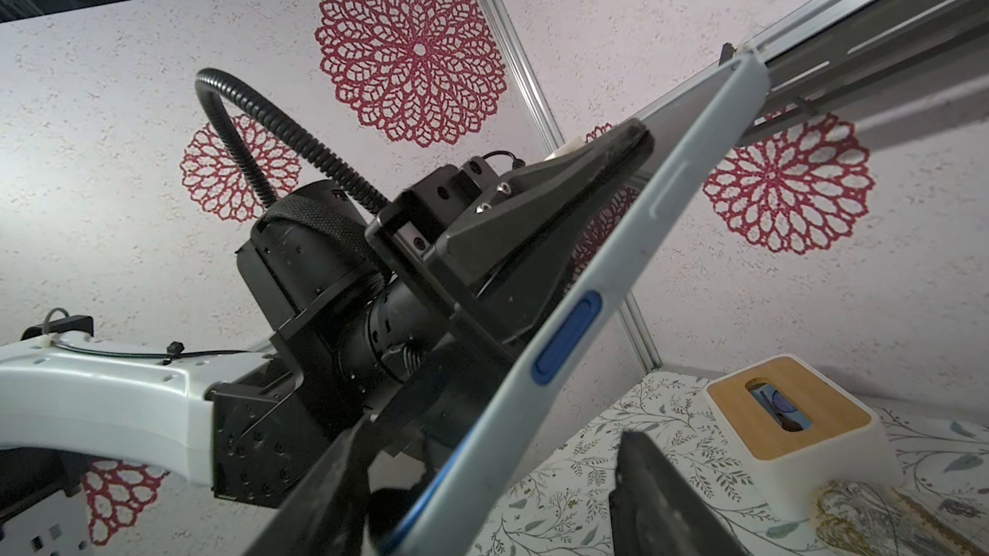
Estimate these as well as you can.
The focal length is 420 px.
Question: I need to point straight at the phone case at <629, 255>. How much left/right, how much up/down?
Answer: 2.7 centimeters to the right and 4.3 centimeters up.

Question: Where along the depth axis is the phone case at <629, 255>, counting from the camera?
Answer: 8.7 centimeters.

